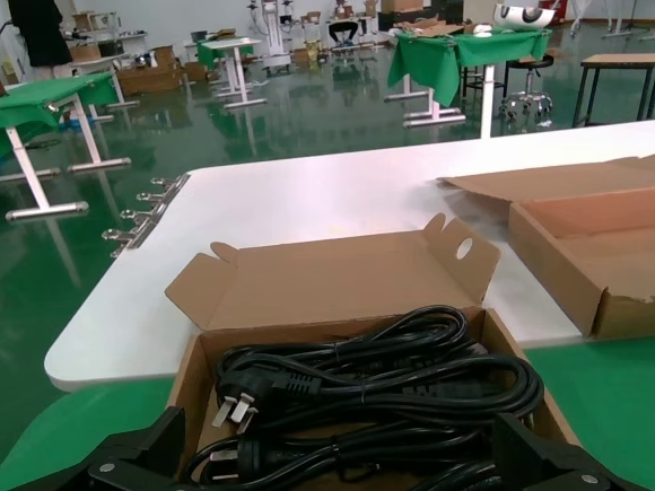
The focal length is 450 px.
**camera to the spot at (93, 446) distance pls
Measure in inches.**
12.3 in from the camera.

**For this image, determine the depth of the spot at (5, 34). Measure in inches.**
Estimated at 189.3 in.

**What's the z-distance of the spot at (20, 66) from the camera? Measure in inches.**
About 196.1 in from the camera.

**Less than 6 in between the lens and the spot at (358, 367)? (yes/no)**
no

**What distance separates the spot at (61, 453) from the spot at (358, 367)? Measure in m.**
Around 0.224 m.

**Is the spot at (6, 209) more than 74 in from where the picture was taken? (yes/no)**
yes

